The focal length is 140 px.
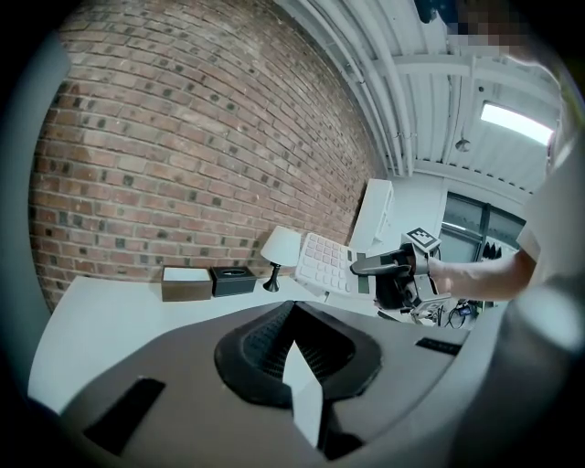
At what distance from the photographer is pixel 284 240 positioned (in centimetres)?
68.6

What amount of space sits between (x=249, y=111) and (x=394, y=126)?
1574 millimetres

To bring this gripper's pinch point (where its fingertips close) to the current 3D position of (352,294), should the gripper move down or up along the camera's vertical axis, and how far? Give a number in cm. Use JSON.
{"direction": "down", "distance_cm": 4.7}

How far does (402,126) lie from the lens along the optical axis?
103.5 cm

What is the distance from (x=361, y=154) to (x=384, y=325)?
67.22 inches

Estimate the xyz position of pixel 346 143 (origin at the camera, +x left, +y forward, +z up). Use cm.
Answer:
(-48.7, 106.6, 80.1)

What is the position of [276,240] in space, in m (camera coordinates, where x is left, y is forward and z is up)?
(0.081, 0.688, -0.040)

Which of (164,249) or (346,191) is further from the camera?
(346,191)

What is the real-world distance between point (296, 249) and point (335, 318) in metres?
0.641

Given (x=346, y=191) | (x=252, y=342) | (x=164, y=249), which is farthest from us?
(x=346, y=191)

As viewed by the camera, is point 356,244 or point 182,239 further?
point 356,244

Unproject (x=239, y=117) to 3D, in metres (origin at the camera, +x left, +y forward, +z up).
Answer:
(0.234, 0.477, 0.507)

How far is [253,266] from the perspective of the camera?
30.89 inches

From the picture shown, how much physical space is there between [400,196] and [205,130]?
2.788 metres

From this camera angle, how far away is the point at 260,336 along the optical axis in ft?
0.203

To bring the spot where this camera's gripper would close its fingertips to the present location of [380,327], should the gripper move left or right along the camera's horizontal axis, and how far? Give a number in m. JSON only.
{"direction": "right", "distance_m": 0.038}

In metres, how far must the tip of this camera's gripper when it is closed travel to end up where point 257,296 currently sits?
0.632

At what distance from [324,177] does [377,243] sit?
1418 millimetres

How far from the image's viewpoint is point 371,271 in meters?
0.219

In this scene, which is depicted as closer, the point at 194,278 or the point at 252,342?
the point at 252,342

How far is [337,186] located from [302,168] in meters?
0.470

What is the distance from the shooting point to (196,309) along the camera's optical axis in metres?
0.419

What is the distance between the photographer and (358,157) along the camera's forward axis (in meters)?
1.281

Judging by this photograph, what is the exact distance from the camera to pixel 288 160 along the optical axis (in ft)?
2.391

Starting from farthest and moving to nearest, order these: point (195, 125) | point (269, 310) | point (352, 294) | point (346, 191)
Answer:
point (346, 191)
point (195, 125)
point (352, 294)
point (269, 310)

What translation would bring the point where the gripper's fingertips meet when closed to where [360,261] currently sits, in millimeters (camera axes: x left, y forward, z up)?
(-117, 127, 0)

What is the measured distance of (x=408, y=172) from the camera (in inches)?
71.11
